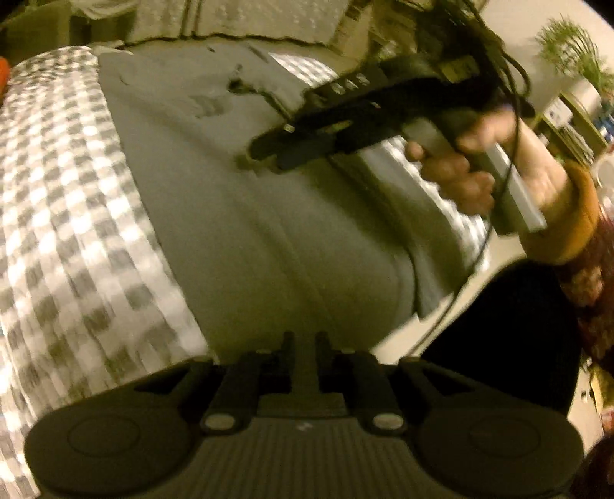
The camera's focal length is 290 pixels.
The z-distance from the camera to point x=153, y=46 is 109.5 cm.
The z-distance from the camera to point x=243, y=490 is 3.9 cm.
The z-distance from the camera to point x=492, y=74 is 12.3 cm.
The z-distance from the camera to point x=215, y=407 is 6.4 cm.
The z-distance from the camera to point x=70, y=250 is 15.8 cm.
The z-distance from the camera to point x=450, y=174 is 17.9 cm.
